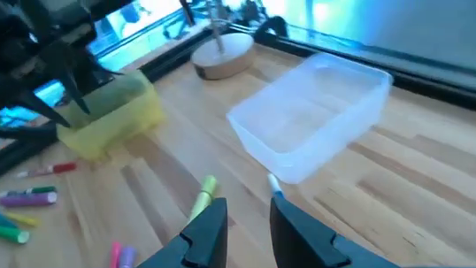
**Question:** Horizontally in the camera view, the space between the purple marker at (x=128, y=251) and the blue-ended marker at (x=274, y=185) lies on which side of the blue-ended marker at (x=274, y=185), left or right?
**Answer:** left

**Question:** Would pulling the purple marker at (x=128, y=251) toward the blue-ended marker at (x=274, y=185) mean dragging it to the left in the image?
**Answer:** no

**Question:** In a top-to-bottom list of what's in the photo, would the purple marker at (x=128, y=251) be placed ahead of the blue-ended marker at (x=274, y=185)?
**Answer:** no

